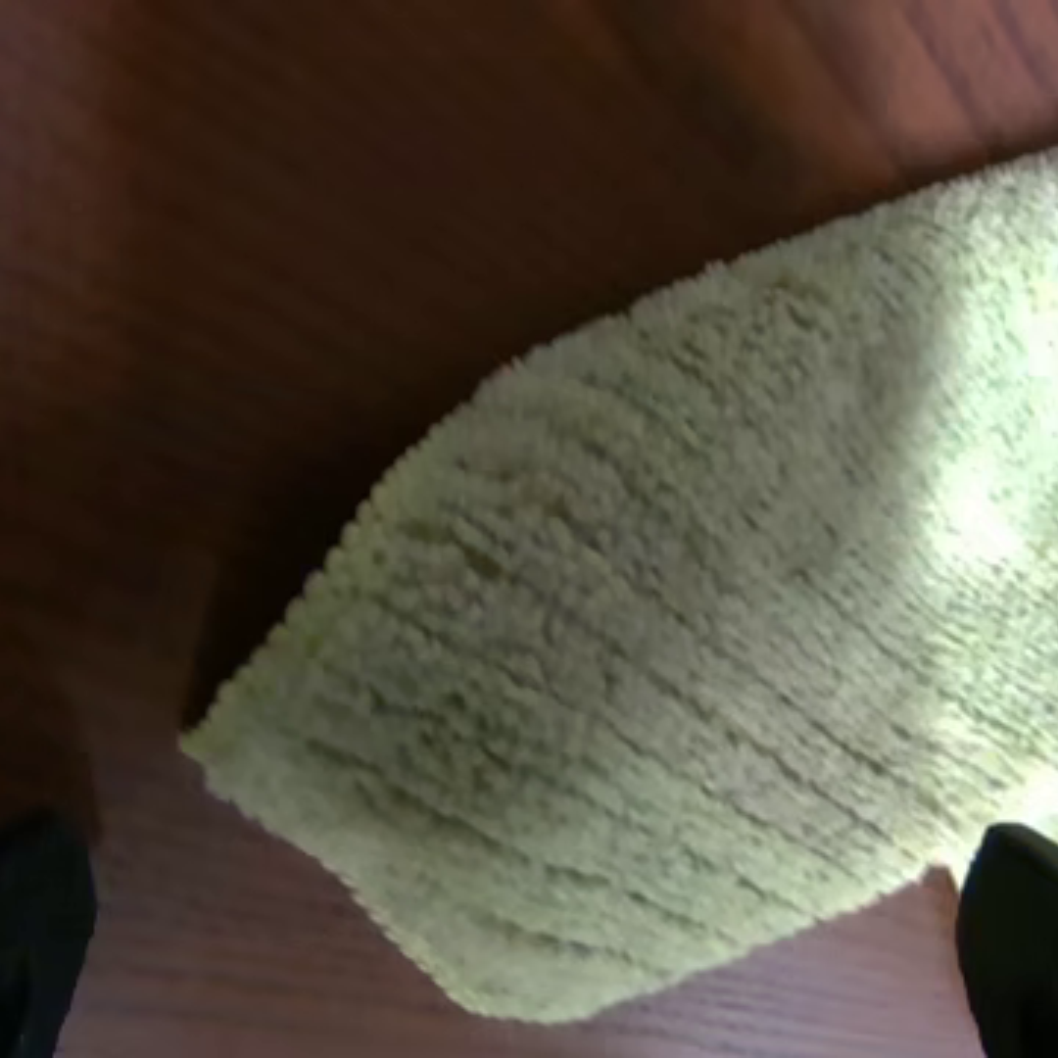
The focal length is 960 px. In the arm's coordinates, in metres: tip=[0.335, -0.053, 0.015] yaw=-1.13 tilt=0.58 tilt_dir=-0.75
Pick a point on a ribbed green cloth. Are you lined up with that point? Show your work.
Ribbed green cloth: at (918, 545)
Going straight down, the gripper lands at: (421, 782)
Gap right in the image ≈ 0.080 m
Gap up in the image ≈ 0.019 m
Image right, in the arm's axes = (cos(yaw), sin(yaw)) = (cos(-1.13), sin(-1.13)) = (0.427, -0.904)
Image up, in the arm's axes = (-sin(yaw), cos(yaw)) = (0.904, 0.427)
Move = gap right × image right + gap up × image up = 0.080 × (0.427, -0.904) + 0.019 × (0.904, 0.427) = (0.051, -0.064) m
Goal = tip + move = (0.335, -0.053) + (0.051, -0.064) = (0.386, -0.117) m
Length of the move = √(0.051² + (-0.064)²) = 0.082 m
Lined up (within 0.02 m)? 0.082 ≥ 0.02, so no
